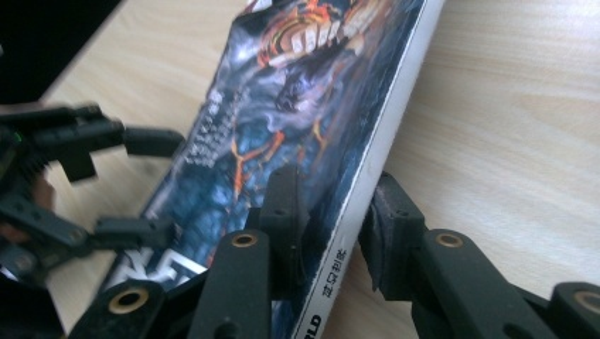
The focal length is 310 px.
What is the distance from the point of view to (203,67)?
278 mm

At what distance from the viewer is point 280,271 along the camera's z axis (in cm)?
7.1

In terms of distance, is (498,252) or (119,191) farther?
(119,191)

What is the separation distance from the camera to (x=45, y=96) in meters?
0.446

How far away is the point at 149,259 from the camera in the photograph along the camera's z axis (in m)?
0.188

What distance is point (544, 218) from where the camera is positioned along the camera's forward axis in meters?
0.119

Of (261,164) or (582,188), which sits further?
(261,164)

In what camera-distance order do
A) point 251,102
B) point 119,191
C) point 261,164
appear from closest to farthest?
1. point 261,164
2. point 251,102
3. point 119,191

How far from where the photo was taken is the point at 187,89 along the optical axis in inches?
10.81

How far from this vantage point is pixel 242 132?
0.653 ft

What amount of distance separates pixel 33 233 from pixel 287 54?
0.580 feet

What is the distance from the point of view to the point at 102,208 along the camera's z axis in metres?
0.258

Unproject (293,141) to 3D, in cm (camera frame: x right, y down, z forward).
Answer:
(-0.3, -1.5, 17.4)

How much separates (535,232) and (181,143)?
20.9cm

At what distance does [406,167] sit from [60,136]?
20.8 cm

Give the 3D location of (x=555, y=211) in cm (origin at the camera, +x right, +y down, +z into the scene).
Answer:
(9.9, 1.6, 11.8)

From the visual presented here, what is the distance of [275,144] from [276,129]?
1.1 cm
